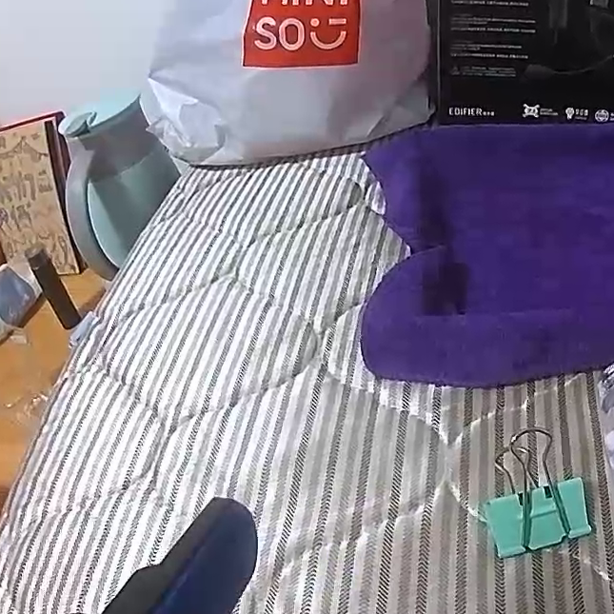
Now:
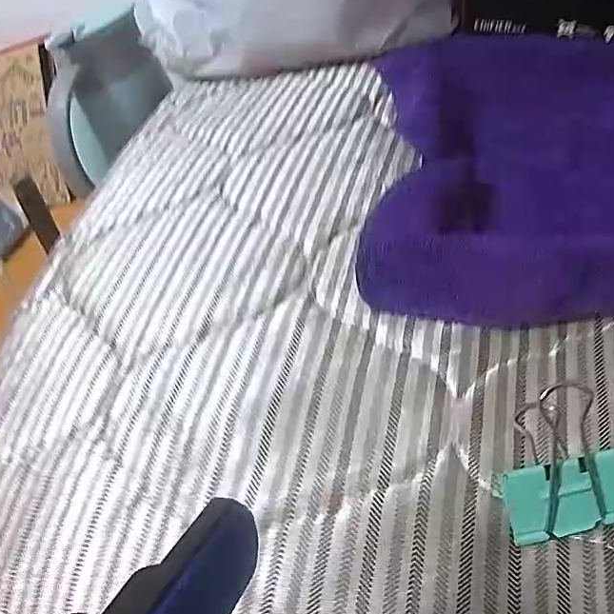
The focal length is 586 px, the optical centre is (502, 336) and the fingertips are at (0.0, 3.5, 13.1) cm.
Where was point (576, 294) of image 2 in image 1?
[541, 357]
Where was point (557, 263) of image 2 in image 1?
[524, 331]
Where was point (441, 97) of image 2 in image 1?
[421, 190]
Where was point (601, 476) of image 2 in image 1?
[564, 500]
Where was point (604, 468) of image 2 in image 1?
[566, 494]
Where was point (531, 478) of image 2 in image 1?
[508, 504]
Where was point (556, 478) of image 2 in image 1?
[528, 503]
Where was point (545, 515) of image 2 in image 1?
[521, 533]
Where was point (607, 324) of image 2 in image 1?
[568, 379]
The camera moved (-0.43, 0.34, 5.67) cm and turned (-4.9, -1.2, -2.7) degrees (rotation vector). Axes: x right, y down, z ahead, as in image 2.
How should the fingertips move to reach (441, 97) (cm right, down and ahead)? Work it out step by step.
Same point in image 1: (421, 190)
Lens distortion: too large to triangulate
Estimated depth ≈ 30.8 cm
Right of the camera ≈ -3.5 cm
Down from the camera ≈ -13.4 cm
From the fingertips = (right, down, depth) - fingertips = (-3.5, -13.4, 30.8) - (0.0, 3.5, 13.1) = (-3.5, -16.9, 17.7) cm
If I closed now, would that point be between the fingertips? no
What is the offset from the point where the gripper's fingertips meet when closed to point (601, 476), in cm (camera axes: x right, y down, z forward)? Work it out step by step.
Same point in image 1: (564, 500)
Lens distortion: small
Without the rotation = (564, 500) rotated by (4.9, 1.2, 2.7) degrees = (569, 450)
Disparity in x = 569 - 601 = -32 px
Pixels from centre = 569 - 502 = 67 px
Depth = (focal length × move right - pixels from centre × move ahead) / disparity = (586 × (-0.43) - 67 × 5.67) / (-32) = (-251.98 - 379.89) / (-32) = -631.87 / (-32) = 19.7 cm
Right of the camera ≈ 3.4 cm
Down from the camera ≈ 4.9 cm
From the fingertips = (right, down, depth) - fingertips = (3.4, 4.9, 19.7) - (0.0, 3.5, 13.1) = (3.4, 1.4, 6.6) cm
If I closed now, would that point be between the fingertips? no
